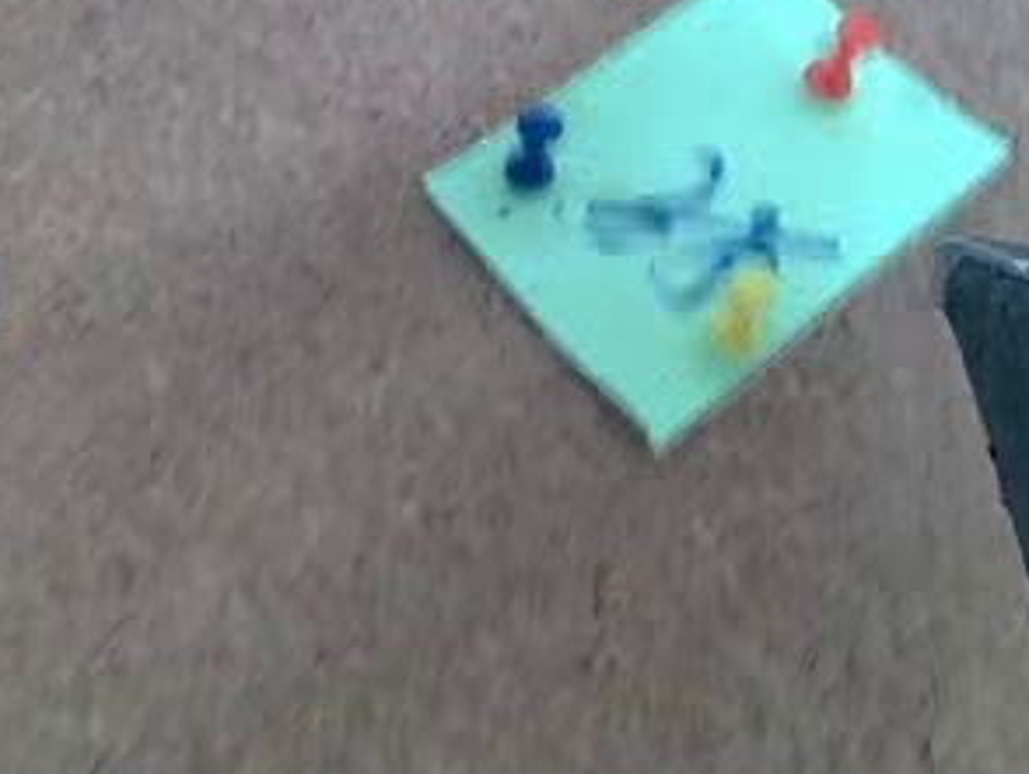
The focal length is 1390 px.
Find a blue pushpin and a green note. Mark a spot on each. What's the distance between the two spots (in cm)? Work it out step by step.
Blue pushpin: at (540, 127), depth ≈ 20.4 cm
Green note: at (876, 166), depth ≈ 20.7 cm
Gap across the image ≈ 5.2 cm
Depth gap = 20.7 - 20.4 = 0.3 cm
Distance = sqrt(gap across the image^2 + depth gap^2) = sqrt(5.2^2 + 0.3^2) = 5.2 cm
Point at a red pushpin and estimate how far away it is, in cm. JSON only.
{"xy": [831, 78], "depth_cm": 21.3}
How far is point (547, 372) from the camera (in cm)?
19.2
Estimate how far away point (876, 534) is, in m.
0.179
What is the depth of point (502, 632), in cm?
17.4
